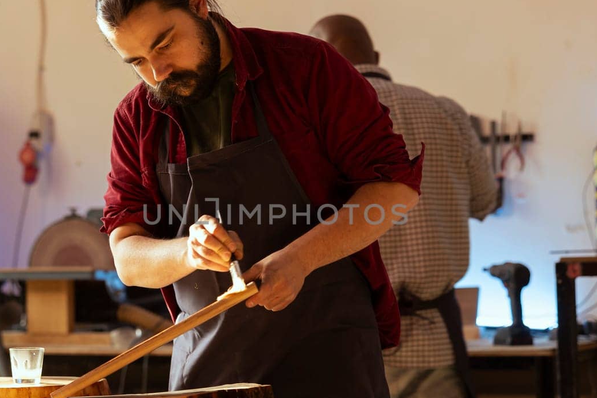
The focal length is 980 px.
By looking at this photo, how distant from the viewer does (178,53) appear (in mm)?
1851

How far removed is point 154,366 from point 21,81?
2024 millimetres

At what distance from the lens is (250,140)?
1.91 meters

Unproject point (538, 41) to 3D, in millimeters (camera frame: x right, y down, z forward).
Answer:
(1087, -713, 4469)

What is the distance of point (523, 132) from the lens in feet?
14.6

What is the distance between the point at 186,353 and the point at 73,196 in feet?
11.1

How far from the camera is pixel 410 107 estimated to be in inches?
120

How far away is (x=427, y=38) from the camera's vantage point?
15.2 feet

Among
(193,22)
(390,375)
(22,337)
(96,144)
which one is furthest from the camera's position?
(96,144)

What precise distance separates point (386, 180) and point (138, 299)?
2543mm

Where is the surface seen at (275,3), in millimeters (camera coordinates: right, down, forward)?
(-116, -977, 4886)

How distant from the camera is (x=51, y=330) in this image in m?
4.05

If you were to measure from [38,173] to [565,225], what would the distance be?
8.91 feet

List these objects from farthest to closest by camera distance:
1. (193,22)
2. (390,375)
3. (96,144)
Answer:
(96,144) > (390,375) > (193,22)

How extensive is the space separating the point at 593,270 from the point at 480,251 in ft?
4.02

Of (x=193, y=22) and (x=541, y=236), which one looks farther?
(x=541, y=236)

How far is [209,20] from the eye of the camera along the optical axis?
195cm

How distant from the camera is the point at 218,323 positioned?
1856 millimetres

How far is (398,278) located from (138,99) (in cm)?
131

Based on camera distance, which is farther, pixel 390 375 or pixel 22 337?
pixel 22 337

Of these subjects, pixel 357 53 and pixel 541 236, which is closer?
pixel 357 53

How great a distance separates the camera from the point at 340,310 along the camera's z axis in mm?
1853

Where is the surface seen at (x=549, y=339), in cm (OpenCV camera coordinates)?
(101, 57, 398)
